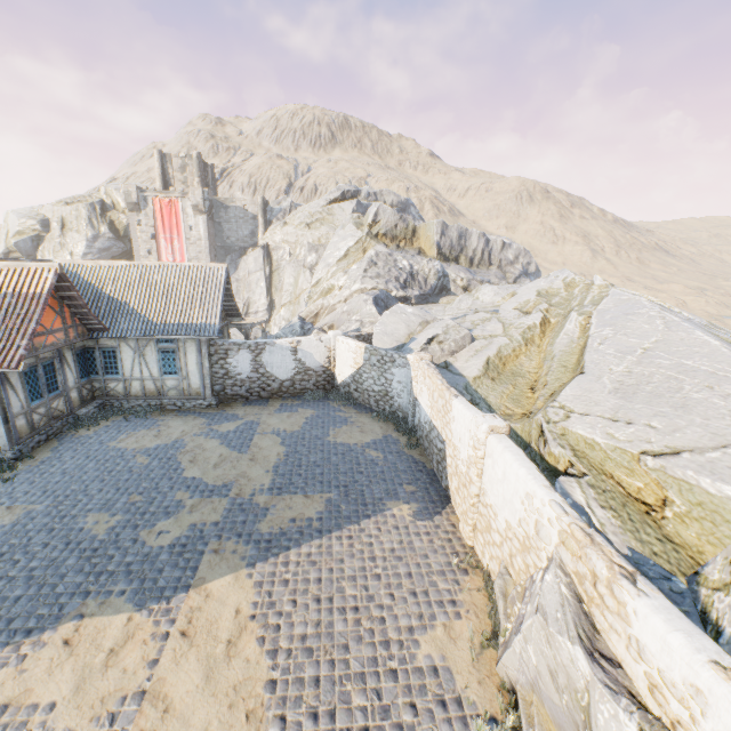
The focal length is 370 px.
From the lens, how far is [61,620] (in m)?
6.92

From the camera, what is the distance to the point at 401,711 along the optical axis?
5.66 meters

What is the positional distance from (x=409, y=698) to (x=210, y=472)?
8524mm

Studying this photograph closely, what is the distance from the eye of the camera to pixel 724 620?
4.91 m

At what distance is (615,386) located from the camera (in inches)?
399

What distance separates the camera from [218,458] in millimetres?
12703

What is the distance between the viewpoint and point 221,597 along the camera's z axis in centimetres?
747

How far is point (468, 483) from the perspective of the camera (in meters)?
8.94

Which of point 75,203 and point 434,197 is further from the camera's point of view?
point 434,197

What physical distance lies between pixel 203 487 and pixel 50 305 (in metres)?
8.94

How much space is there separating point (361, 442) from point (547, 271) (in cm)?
5586

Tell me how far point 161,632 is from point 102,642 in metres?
0.97

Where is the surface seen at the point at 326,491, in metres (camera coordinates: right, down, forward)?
(-1.19, 3.81, 11.02)

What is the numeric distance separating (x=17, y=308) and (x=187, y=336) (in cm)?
539

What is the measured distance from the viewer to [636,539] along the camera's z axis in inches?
252

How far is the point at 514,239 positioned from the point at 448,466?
6800 cm

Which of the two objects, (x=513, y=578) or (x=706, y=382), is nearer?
(x=513, y=578)

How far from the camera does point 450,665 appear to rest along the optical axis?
20.8ft

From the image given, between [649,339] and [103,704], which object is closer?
[103,704]

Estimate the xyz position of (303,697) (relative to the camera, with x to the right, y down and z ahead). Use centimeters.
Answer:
(-99, 527, 580)

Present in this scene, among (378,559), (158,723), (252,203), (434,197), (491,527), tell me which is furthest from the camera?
(434,197)

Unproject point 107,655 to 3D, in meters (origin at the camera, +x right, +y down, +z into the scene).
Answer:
(-4.47, 5.03, 6.35)

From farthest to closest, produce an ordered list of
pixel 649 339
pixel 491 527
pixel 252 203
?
1. pixel 252 203
2. pixel 649 339
3. pixel 491 527
